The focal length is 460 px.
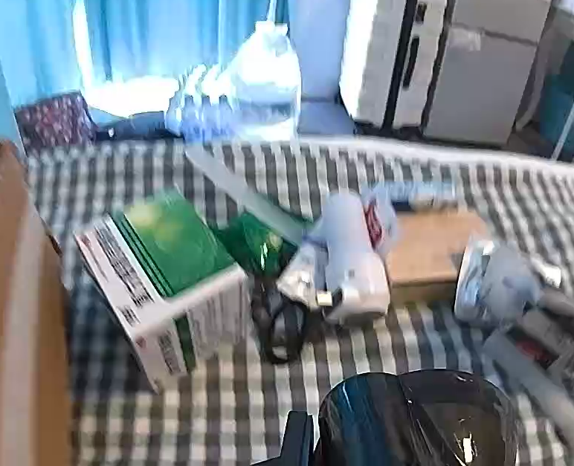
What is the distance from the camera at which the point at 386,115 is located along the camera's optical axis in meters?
1.67

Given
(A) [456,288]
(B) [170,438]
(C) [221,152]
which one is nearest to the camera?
(B) [170,438]

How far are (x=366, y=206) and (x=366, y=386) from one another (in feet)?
0.83

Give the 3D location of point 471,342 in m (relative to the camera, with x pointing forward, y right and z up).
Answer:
(0.304, 0.132, -0.077)

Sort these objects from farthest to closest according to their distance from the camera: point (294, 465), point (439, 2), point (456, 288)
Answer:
point (439, 2) → point (456, 288) → point (294, 465)

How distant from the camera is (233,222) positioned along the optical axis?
14.00 inches

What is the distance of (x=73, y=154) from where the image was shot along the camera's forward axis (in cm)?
40.6

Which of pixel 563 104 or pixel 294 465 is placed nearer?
pixel 294 465

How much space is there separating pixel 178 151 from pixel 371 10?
1302 mm

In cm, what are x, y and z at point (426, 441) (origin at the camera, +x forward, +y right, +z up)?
(8.6, 2.9, -4.3)

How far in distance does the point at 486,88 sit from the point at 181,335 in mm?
1687

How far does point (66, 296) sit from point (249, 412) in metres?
0.16

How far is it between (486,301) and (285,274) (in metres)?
0.14

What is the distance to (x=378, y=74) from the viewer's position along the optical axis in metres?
1.56

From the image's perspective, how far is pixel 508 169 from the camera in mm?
414

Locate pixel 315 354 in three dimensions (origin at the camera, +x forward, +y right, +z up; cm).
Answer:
(29.9, 1.9, -8.1)

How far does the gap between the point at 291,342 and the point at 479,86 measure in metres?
1.61

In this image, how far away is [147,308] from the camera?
0.769 ft

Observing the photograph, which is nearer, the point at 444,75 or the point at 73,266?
the point at 73,266

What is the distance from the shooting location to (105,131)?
1.50 metres

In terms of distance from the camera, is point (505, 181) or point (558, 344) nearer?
point (558, 344)

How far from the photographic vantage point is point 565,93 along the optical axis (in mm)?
1674

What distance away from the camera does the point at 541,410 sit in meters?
0.26
